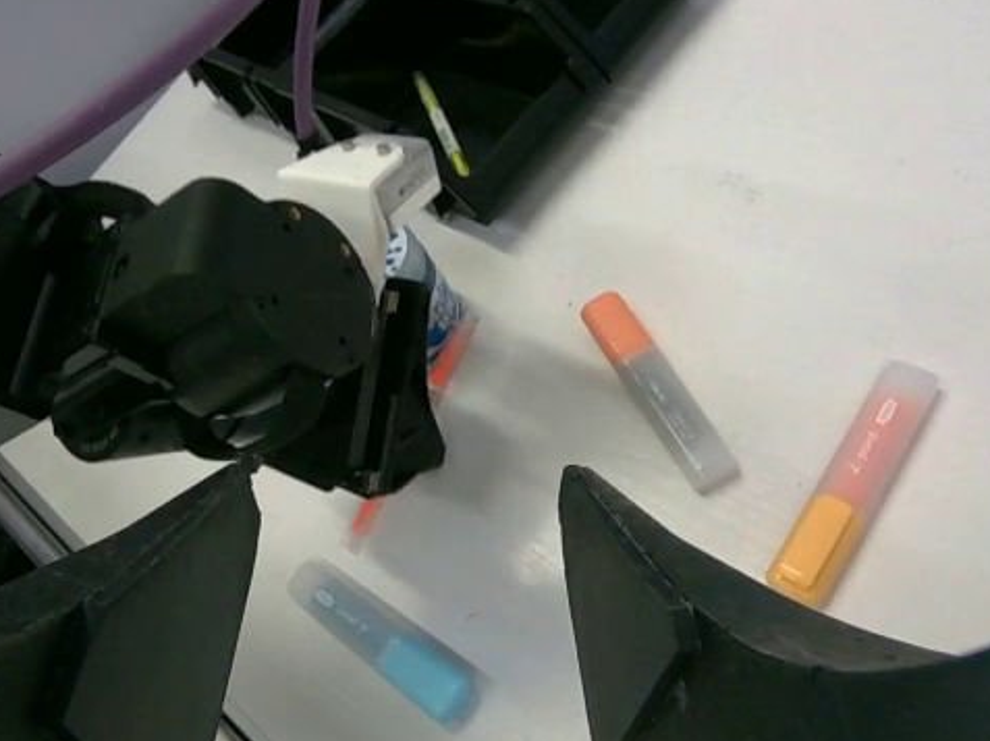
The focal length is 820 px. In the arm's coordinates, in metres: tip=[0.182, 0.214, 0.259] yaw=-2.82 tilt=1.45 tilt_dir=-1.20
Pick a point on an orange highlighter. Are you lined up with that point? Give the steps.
Orange highlighter: pixel (831, 526)
Going straight down, the gripper lands at: (669, 714)
Offset right in the picture ≈ 0.079 m
Offset up in the picture ≈ 0.064 m
Picture right, in the arm's axes = (cos(yaw), sin(yaw)) = (cos(-2.82), sin(-2.82)) = (-0.949, -0.316)
Picture up, in the arm's axes = (-sin(yaw), cos(yaw)) = (0.316, -0.949)
Move = offset right × picture right + offset up × picture up = 0.079 × (-0.949, -0.316) + 0.064 × (0.316, -0.949) = (-0.055, -0.086) m
New position = tip + move = (0.182, 0.214) + (-0.055, -0.086) = (0.127, 0.128) m
Distance to move = √((-0.055)² + (-0.086)²) = 0.102 m
Lined up (within 0.02 m)? 0.102 ≥ 0.02, so no
